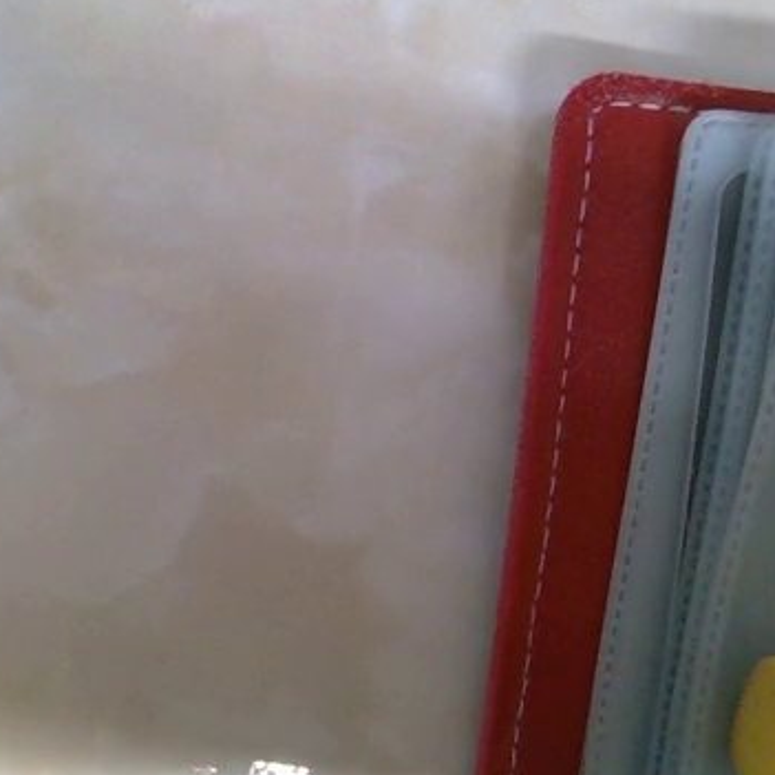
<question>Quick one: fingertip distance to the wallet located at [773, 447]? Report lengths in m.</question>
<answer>0.054 meters.</answer>
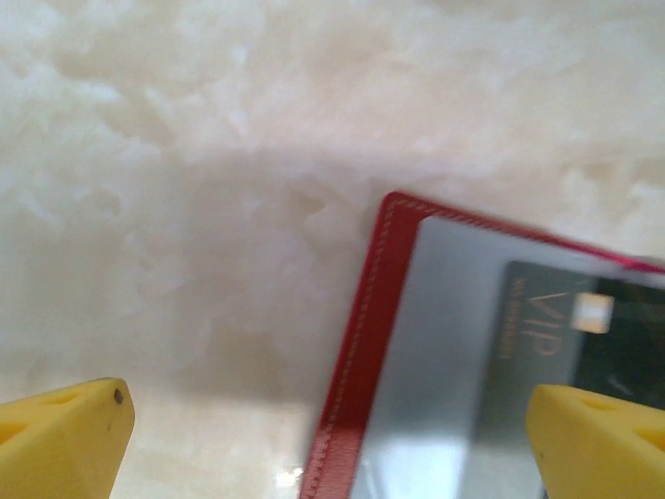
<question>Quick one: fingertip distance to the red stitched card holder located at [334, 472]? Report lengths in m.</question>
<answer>0.050 meters.</answer>
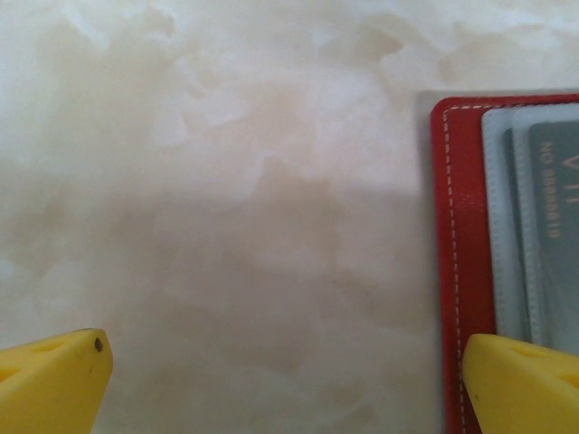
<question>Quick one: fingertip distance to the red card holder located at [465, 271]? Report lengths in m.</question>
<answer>0.053 meters.</answer>
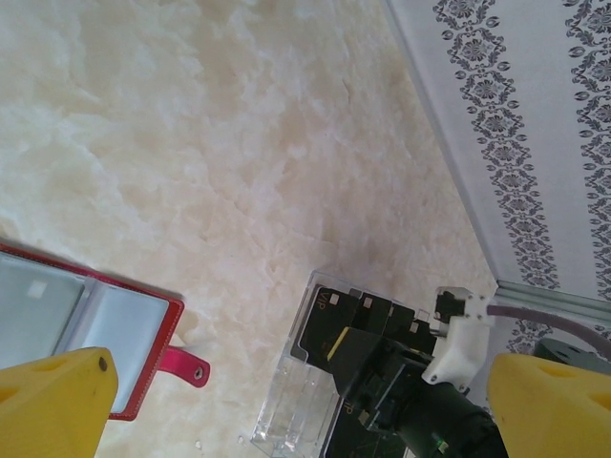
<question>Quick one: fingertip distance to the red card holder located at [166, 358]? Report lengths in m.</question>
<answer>0.268 meters.</answer>
